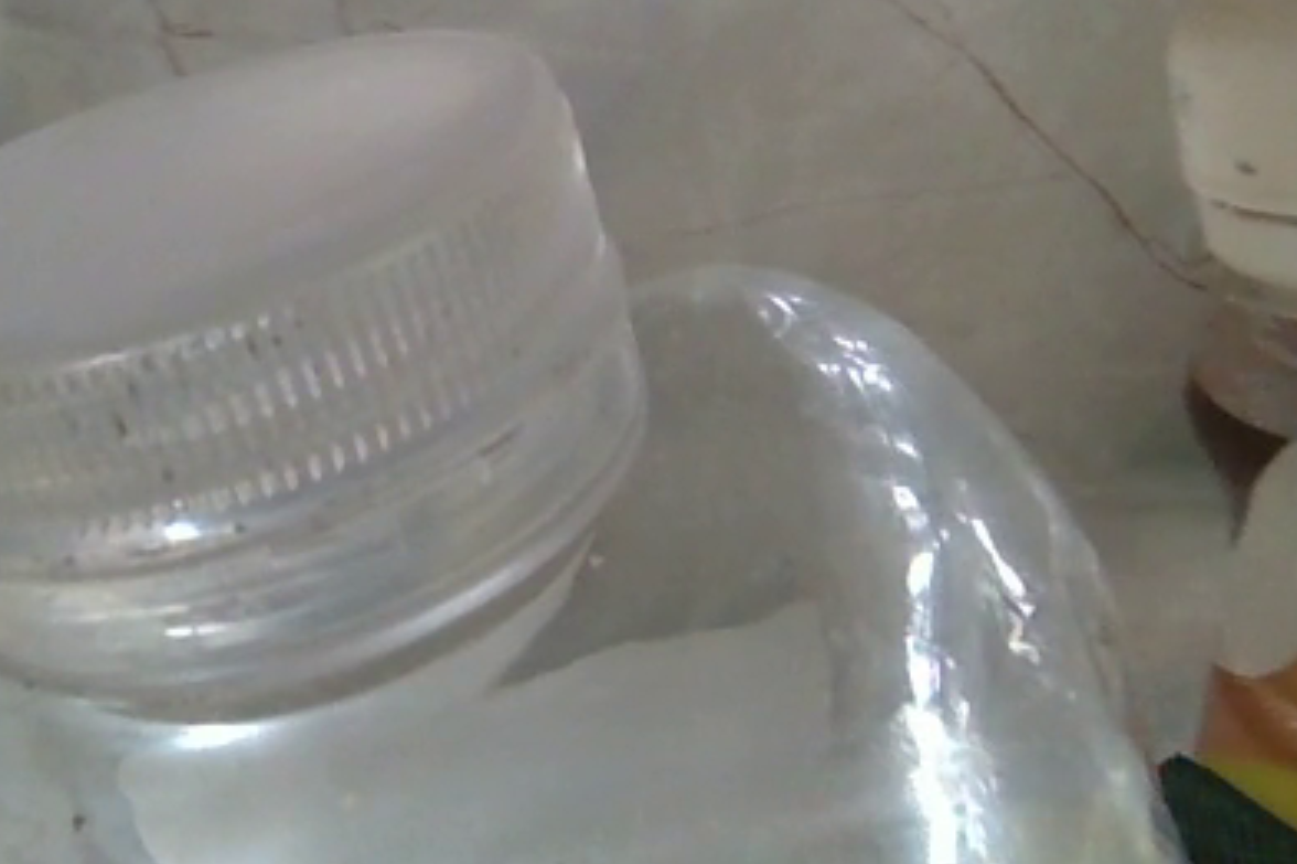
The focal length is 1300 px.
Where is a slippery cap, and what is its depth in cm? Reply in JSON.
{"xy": [249, 326], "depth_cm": 8.4}
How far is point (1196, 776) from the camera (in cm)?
8.7
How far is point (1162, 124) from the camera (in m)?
0.101
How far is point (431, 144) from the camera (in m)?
0.089
